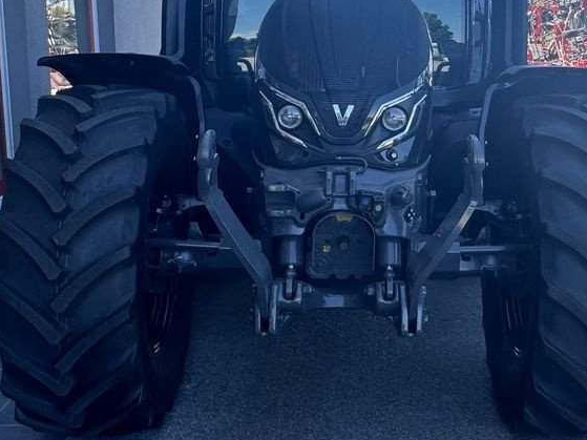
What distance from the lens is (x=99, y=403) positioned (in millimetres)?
2947

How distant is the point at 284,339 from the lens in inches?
165

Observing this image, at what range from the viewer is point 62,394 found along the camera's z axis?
2843mm

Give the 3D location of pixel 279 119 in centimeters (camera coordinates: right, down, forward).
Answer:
(-5, -35, 295)

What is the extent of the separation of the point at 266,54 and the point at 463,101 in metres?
1.18

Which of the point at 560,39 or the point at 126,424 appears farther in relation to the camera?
the point at 560,39

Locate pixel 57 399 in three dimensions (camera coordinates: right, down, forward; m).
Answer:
(-0.73, 0.55, 2.89)

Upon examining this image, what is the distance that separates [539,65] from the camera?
334cm

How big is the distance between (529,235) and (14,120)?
3.76 m

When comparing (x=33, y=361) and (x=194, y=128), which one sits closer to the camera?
(x=33, y=361)

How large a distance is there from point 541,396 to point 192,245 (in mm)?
1272

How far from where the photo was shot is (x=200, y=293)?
4.99 metres

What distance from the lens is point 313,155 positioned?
2.93 meters

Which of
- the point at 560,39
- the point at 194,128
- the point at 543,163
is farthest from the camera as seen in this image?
the point at 560,39

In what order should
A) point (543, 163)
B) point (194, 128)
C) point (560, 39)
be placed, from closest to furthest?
point (543, 163) → point (194, 128) → point (560, 39)

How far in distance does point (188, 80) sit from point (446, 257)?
4.04 ft

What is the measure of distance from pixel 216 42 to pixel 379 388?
1.65 m

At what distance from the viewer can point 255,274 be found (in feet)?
9.18

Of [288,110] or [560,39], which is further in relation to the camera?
[560,39]

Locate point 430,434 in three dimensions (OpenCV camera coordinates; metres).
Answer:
(0.51, 0.78, 3.23)

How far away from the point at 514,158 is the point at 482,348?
1.22 metres

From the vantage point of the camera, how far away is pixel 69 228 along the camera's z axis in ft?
9.05

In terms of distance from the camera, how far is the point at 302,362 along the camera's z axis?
3917 millimetres
